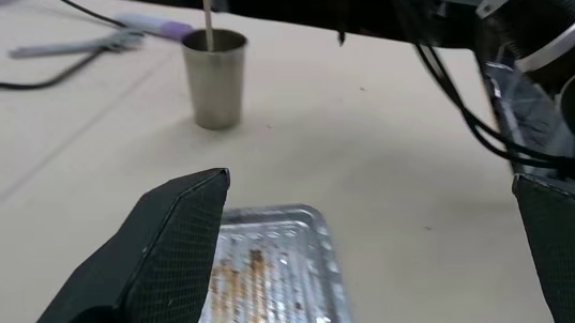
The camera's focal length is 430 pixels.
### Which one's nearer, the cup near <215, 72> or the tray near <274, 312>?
The tray is the nearer one.

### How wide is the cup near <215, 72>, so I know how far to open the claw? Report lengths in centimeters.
5.1 cm wide.

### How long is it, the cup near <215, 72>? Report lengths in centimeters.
I'd say 9.6 cm.

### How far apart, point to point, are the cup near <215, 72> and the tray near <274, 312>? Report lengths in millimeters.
Just about 219 mm.

